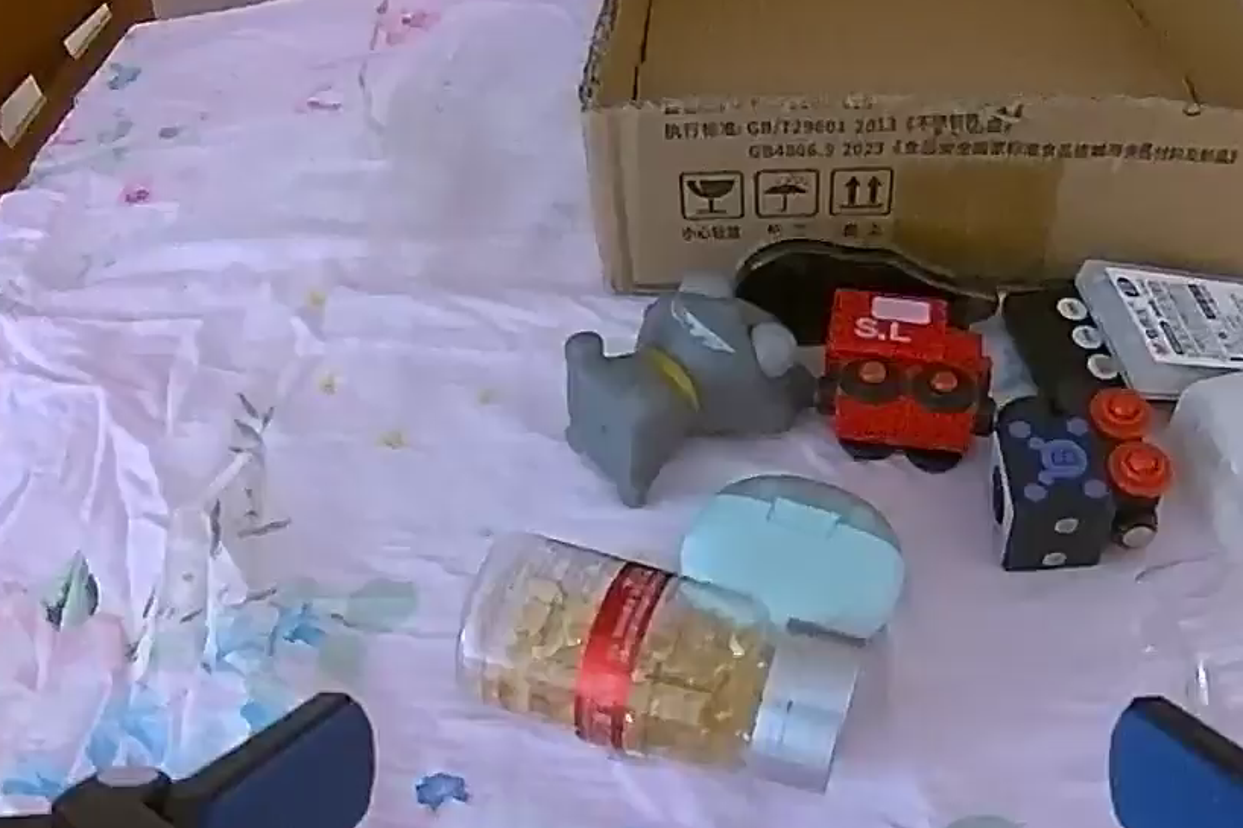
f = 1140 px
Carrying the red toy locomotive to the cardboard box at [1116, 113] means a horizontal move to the right in the frame.
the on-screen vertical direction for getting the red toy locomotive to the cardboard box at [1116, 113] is up
